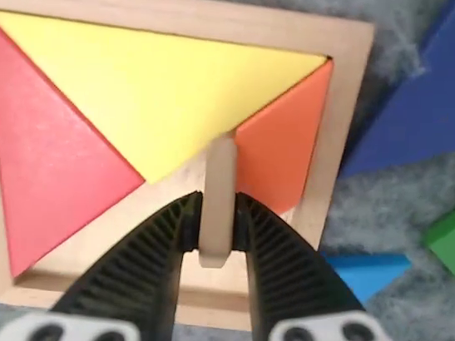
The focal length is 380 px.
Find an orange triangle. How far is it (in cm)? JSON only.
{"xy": [279, 154], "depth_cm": 12.4}
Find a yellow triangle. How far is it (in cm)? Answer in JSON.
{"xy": [159, 86], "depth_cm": 11.7}
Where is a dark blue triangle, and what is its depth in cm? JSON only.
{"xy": [429, 103], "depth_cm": 11.6}
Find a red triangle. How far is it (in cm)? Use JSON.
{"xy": [50, 144], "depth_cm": 12.6}
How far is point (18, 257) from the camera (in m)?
0.144
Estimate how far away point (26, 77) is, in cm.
11.8
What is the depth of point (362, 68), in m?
0.113
